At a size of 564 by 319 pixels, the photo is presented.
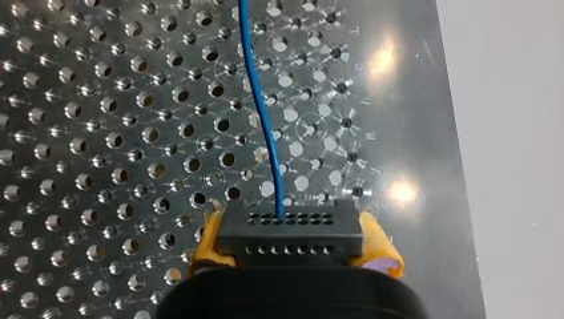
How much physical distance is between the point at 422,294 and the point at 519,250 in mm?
62

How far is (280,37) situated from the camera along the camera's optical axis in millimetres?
228

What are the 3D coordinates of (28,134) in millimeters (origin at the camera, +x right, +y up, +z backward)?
(-142, 20, -224)

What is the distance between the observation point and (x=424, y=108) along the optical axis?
0.229 metres

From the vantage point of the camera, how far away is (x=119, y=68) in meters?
0.225

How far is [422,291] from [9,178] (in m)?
0.239

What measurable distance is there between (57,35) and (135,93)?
0.176 feet

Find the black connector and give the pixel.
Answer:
[290, 230]

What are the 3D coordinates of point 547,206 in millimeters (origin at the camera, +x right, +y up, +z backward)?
(152, -21, -232)

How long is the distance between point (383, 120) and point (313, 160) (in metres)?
0.046

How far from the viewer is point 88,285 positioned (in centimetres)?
22.3

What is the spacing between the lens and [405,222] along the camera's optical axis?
0.228 metres

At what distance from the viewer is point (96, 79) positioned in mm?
225

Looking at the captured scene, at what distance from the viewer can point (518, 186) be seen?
0.231m

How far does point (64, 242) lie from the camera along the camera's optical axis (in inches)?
8.79
